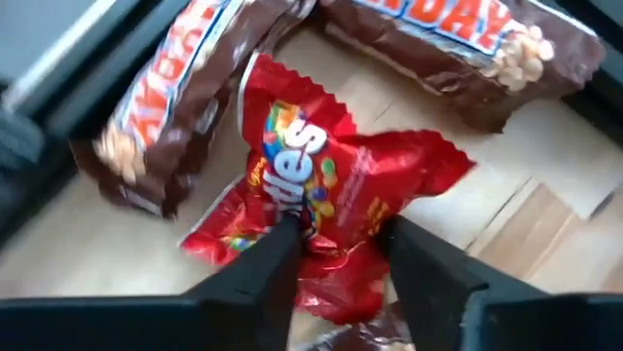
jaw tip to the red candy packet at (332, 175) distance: 3.1 cm
